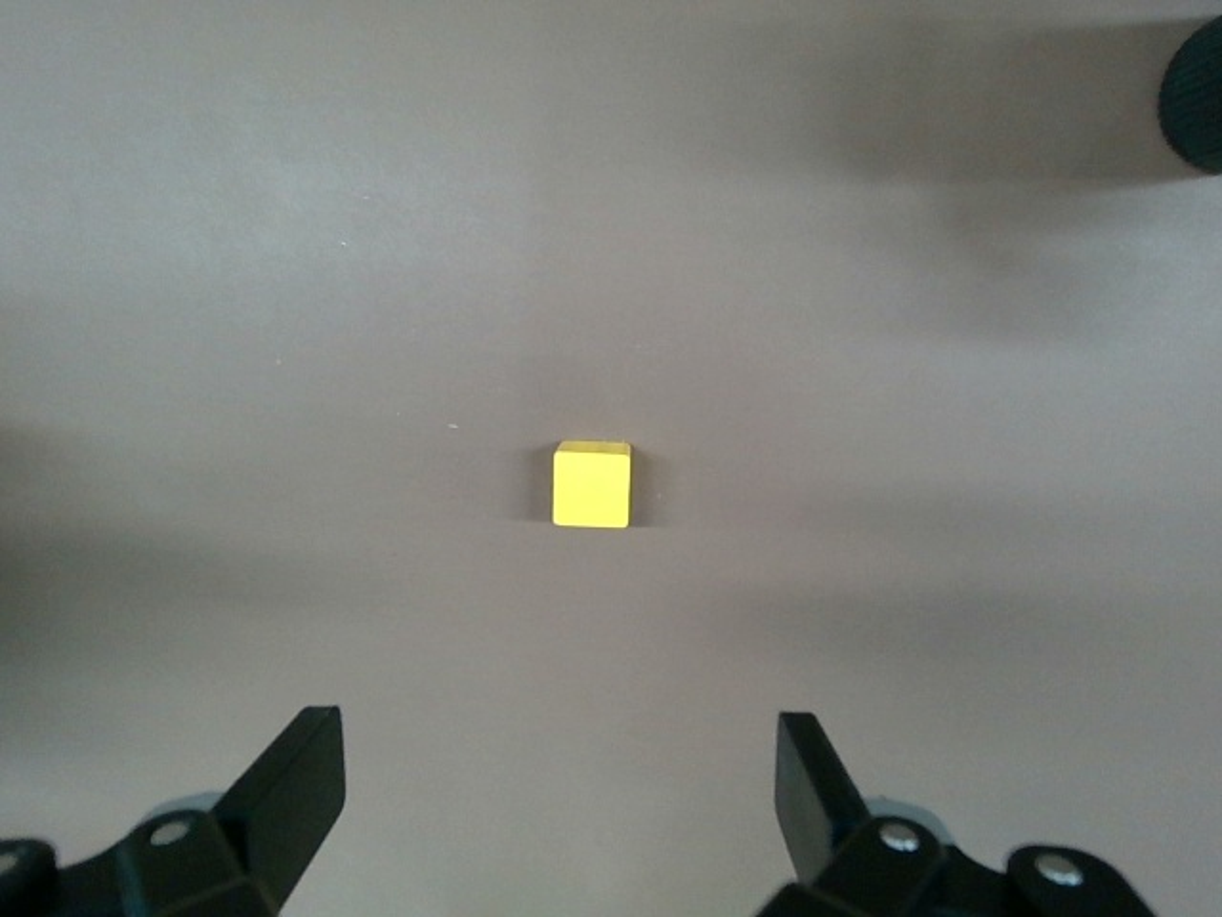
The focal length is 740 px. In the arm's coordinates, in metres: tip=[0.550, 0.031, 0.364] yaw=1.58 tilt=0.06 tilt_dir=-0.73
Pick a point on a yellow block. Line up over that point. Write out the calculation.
Yellow block: pixel (592, 486)
Where the gripper would land: (613, 476)
Offset right in the picture ≈ -0.013 m
Offset up in the picture ≈ -0.007 m
Picture right, in the arm's axes = (cos(yaw), sin(yaw)) = (cos(1.58), sin(1.58)) = (-0.009, 1.000)
Picture up, in the arm's axes = (-sin(yaw), cos(yaw)) = (-1.000, -0.009)
Move = offset right × picture right + offset up × picture up = -0.013 × (-0.009, 1.000) + (-0.007) × (-1.000, -0.009) = (0.007, -0.013) m
Goal = tip + move = (0.550, 0.031) + (0.007, -0.013) = (0.557, 0.018) m
Length of the move = √(0.007² + (-0.013)²) = 0.015 m
Lined up already (within 0.02 m)? 0.015 < 0.02, so yes
